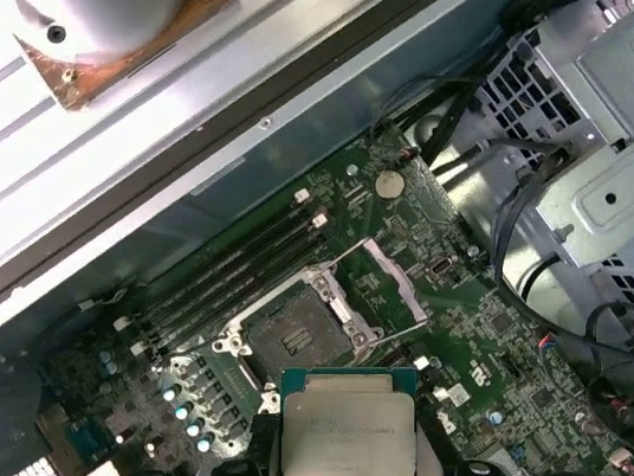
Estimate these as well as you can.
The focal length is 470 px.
range delta point (563, 50) minus point (269, 98): 0.072 metres
distance from camera to point (360, 117): 0.293 metres
point (623, 225)/point (414, 282) farther from lens: point (414, 282)
the cpu cover @ (403, 280) range from camera: 0.320 metres
point (5, 454) camera range: 0.249 metres
line length point (561, 428) to the cpu cover @ (403, 280): 0.149 metres
camera-to-point (561, 428) distance: 0.316 metres
